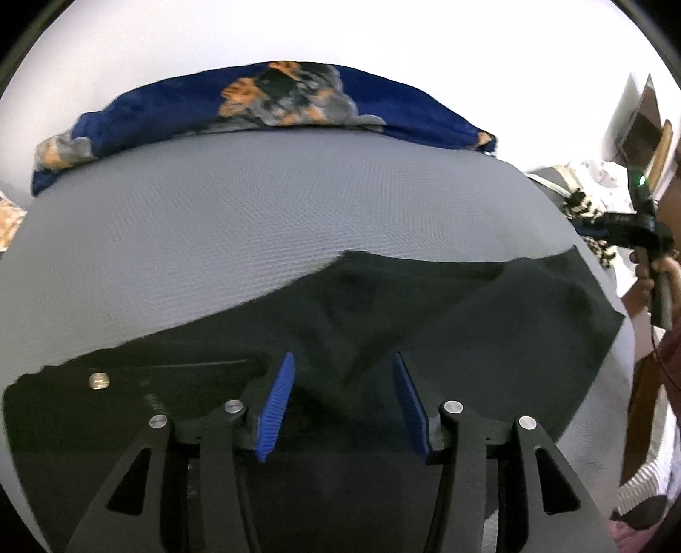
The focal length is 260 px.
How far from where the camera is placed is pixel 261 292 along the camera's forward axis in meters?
0.197

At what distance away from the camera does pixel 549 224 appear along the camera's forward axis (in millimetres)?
411

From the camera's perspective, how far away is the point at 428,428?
6.8 cm

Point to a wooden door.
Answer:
(643, 128)

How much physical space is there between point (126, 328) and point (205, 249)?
0.327ft

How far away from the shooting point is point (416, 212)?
0.986 ft

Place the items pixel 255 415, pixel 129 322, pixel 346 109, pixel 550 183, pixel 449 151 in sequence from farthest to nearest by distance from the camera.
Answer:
pixel 550 183
pixel 449 151
pixel 346 109
pixel 129 322
pixel 255 415

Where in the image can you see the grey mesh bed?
[256, 221]

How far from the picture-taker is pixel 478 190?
0.393 metres

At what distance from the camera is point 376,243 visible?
0.255 meters

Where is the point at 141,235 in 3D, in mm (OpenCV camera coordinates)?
(-199, -51, 204)

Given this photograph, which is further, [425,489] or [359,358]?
[359,358]

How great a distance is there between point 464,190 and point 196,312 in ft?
1.344

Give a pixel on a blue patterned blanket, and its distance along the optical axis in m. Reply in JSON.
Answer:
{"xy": [298, 102], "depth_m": 0.341}

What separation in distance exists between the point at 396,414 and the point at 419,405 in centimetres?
7.2

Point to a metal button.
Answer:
(99,380)

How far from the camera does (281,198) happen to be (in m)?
0.267

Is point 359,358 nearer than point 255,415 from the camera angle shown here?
No

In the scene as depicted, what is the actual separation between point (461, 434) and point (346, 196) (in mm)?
274

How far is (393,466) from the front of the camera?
12.1 cm

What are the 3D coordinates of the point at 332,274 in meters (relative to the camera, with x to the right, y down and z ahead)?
(-0.006, -0.009, 0.199)
